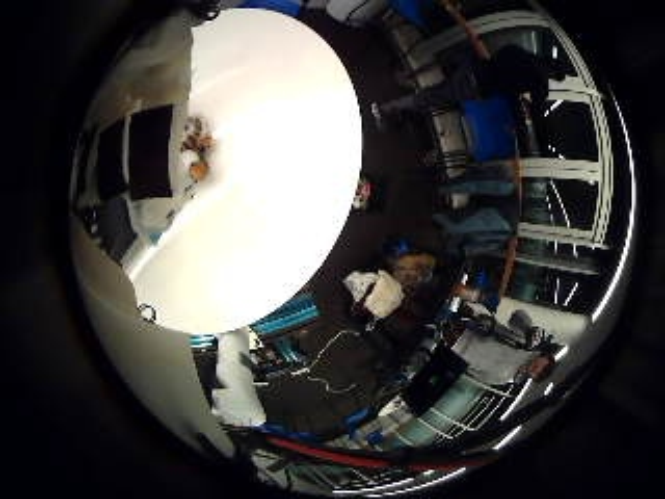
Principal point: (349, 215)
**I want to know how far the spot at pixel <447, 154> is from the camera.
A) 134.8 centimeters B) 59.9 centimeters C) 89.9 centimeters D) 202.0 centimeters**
D

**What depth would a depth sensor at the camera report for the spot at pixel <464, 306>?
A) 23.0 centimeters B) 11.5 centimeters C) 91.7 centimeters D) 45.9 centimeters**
C

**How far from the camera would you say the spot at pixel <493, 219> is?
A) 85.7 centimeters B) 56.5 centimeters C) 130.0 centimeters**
A

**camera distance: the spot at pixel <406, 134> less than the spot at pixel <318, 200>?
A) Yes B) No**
B

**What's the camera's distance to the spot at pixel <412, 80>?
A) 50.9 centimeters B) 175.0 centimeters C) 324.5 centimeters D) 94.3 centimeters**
B

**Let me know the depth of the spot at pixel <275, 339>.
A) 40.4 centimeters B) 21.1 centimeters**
A

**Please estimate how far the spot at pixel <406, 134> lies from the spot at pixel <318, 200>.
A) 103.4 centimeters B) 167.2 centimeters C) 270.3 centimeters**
B

